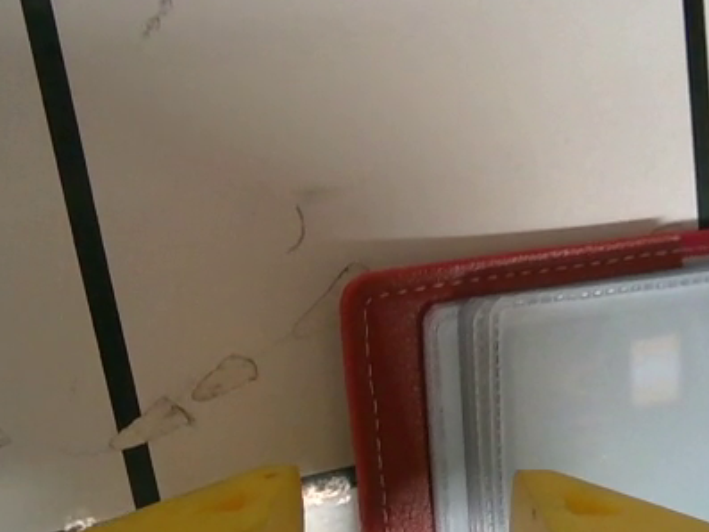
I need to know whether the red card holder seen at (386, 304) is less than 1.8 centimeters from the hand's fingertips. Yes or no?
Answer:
no
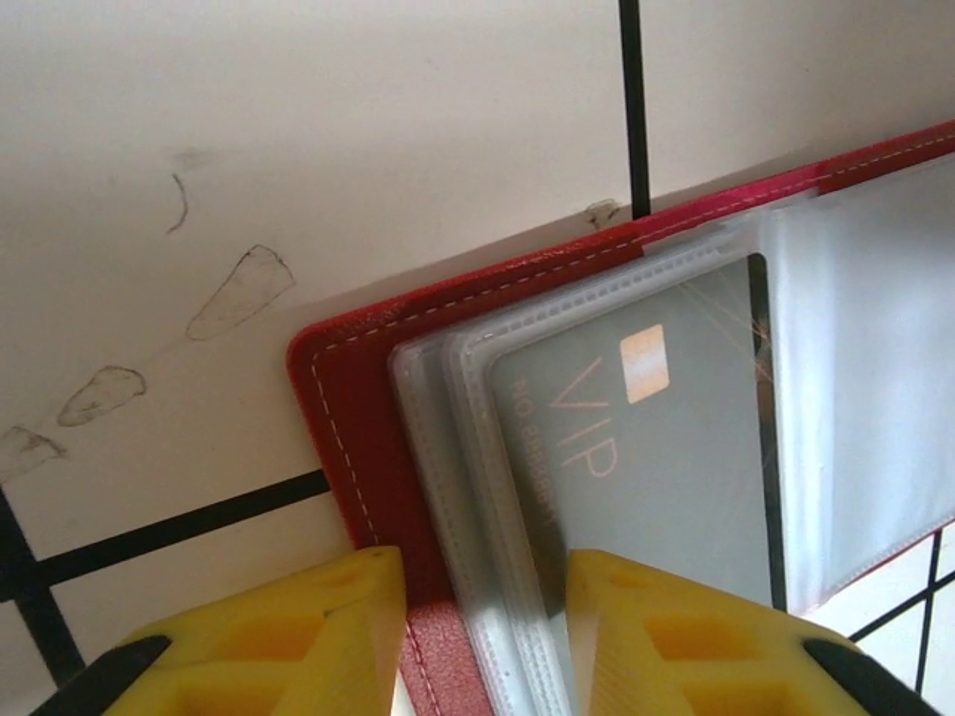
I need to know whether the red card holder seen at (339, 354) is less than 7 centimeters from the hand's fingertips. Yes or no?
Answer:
yes
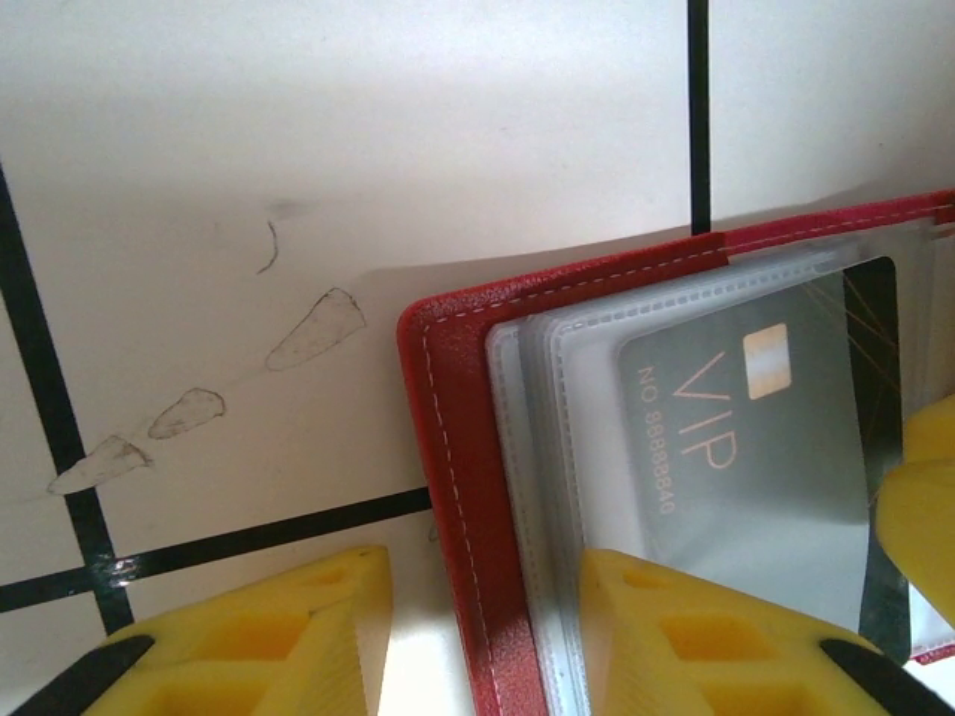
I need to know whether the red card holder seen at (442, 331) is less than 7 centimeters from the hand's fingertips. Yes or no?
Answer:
yes
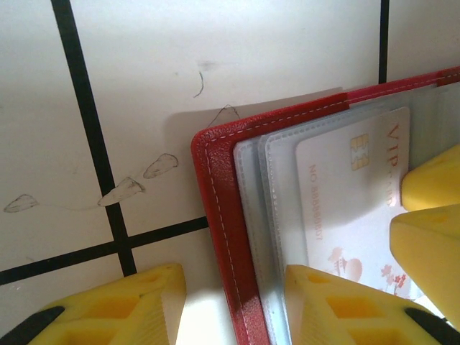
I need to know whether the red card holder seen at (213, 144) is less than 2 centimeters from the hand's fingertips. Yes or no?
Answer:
no
